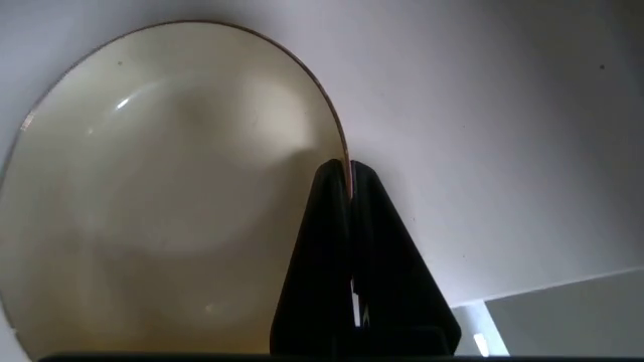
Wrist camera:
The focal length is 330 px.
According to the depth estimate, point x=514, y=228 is 0.151 metres from the camera.
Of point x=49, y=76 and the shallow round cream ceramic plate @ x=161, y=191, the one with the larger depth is point x=49, y=76.
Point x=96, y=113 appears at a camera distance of 0.157 metres.
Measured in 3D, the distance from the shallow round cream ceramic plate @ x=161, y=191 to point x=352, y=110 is 0.103 metres.
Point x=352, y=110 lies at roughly 0.168 metres from the camera.
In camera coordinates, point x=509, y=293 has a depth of 0.149 metres.
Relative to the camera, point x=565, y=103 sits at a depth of 0.157 metres.
